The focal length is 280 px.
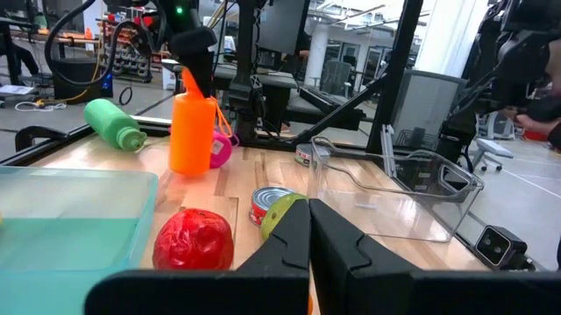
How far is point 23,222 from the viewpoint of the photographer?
0.348 m

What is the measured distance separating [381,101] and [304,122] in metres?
0.428

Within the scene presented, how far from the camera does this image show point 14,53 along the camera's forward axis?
3.531m

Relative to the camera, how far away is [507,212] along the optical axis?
2.641 meters

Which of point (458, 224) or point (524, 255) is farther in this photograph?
point (458, 224)

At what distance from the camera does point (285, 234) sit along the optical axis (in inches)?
2.94

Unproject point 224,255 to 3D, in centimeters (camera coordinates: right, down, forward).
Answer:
(-5.7, 9.3, 27.9)

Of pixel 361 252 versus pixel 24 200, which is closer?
pixel 361 252

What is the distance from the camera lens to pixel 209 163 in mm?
539

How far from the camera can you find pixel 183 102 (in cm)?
47.0

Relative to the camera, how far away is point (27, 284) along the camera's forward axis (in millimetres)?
266

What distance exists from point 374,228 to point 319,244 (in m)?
0.398

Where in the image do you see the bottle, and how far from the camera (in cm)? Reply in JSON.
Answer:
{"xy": [194, 122], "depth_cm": 47.8}

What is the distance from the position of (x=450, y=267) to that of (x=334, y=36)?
4.417 metres

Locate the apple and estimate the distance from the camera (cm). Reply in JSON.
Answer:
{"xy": [195, 238], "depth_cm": 27.3}

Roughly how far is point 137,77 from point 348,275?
528.8 centimetres

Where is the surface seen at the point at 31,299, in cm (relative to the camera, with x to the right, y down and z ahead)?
(-22.3, 12.4, 25.0)

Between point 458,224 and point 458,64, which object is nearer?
point 458,224

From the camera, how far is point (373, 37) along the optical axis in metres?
4.187
